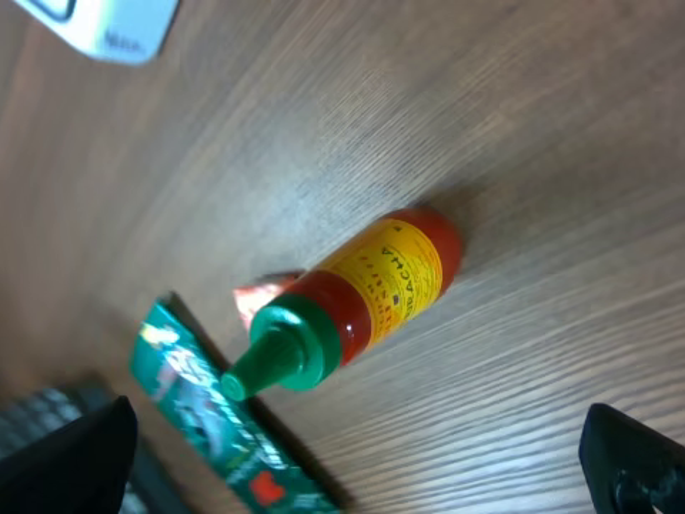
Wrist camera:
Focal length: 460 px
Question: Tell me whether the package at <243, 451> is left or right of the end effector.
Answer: Left, I think.

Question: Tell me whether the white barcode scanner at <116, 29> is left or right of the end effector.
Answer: Left, I think.

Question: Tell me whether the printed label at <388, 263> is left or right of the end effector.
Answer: Right, I think.

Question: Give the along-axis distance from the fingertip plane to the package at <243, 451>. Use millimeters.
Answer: 273 millimeters forward.

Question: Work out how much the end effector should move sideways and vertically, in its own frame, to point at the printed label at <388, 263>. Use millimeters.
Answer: The gripper should go 15 millimeters right and 28 millimeters down.

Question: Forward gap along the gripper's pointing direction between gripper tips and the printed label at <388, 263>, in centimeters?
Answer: About 13.7 centimeters.

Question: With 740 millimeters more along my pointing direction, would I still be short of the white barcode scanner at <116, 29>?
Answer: No

